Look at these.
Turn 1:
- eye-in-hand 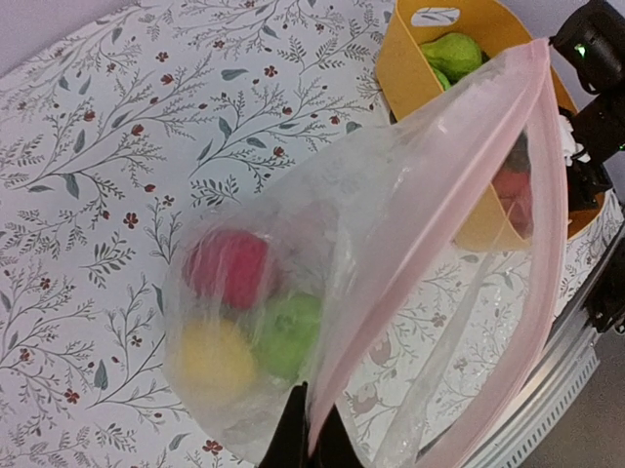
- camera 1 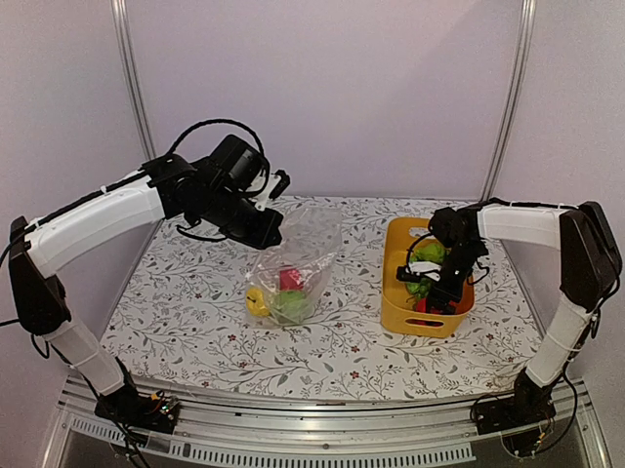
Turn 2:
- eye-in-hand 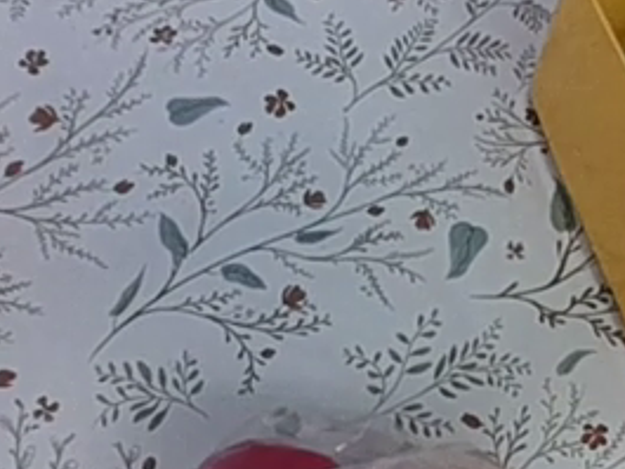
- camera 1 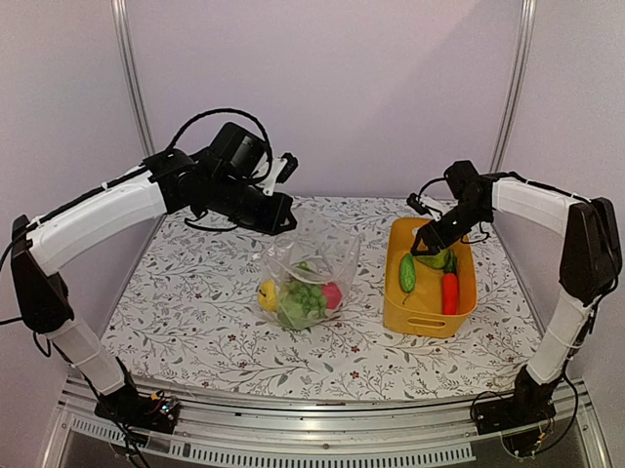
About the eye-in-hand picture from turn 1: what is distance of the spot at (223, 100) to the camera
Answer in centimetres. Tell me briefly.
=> It's 35 cm away.
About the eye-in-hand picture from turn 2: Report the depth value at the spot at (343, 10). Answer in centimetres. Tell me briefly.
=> The depth is 46 cm.
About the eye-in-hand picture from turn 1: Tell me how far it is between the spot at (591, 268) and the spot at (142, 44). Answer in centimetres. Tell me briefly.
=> I get 74 cm.
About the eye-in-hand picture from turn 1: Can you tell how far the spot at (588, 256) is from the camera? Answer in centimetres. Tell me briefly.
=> Around 40 cm.
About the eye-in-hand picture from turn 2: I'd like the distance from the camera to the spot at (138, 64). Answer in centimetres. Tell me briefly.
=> 43 cm or so.
